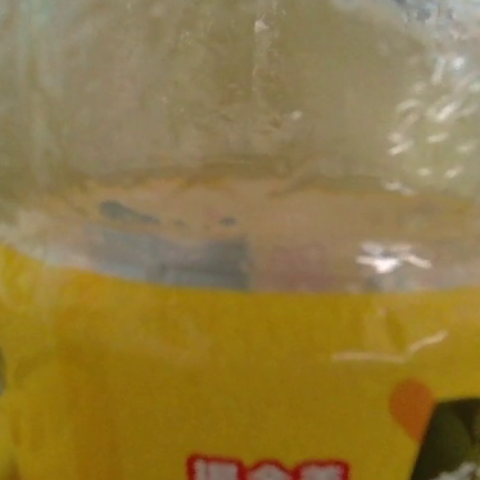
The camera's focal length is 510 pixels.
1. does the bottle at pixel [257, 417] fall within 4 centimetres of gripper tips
No
